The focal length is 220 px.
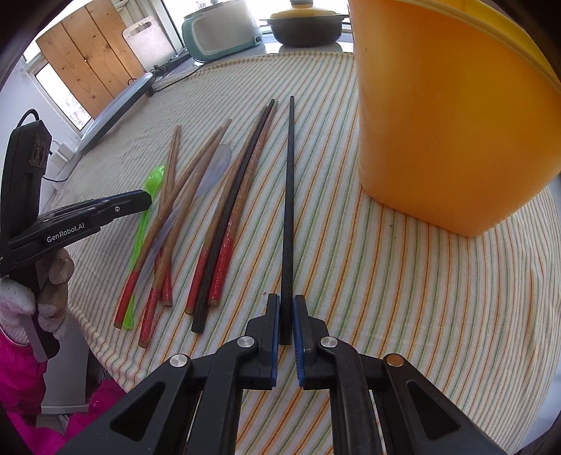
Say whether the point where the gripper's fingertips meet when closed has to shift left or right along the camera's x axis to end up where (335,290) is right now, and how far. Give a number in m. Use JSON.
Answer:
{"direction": "right", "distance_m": 0.031}

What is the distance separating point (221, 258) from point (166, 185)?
10.9 cm

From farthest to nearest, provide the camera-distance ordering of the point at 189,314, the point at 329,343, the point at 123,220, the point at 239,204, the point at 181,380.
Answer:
1. the point at 123,220
2. the point at 239,204
3. the point at 189,314
4. the point at 329,343
5. the point at 181,380

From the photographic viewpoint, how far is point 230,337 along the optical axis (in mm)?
124

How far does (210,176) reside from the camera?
0.583 feet

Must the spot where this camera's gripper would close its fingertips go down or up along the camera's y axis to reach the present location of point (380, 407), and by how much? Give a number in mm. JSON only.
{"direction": "down", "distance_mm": 24}

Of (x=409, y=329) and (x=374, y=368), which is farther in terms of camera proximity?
(x=409, y=329)

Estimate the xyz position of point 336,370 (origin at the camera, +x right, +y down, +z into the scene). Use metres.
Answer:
(0.019, 0.045, 0.064)

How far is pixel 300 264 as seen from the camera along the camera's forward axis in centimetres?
13.5

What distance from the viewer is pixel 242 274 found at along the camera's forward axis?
13.9 cm

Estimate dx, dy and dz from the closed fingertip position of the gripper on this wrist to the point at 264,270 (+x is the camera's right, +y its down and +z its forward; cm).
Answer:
(-1.2, -1.8, 0.8)

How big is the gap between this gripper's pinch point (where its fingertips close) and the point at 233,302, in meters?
0.033

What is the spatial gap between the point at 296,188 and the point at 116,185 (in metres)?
0.239

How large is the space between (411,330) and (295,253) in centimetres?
8.9

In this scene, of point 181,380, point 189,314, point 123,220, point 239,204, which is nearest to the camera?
point 181,380

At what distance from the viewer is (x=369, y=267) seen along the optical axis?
125 millimetres

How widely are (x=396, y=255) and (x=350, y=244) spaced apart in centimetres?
3.2

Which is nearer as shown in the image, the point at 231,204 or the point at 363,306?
the point at 363,306

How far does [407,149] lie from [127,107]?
466mm

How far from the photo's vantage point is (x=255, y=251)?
0.471 ft

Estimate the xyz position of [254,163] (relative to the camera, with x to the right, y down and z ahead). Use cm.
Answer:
(-2.3, -6.5, 17.0)

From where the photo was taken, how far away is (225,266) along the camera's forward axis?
13.9 centimetres

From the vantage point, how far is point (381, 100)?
7.3 cm

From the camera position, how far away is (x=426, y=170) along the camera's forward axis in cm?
8.8

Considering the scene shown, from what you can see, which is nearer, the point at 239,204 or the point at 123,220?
the point at 239,204

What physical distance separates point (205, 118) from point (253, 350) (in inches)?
10.38

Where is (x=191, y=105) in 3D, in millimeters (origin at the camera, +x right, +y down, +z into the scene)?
(-135, -203, 252)
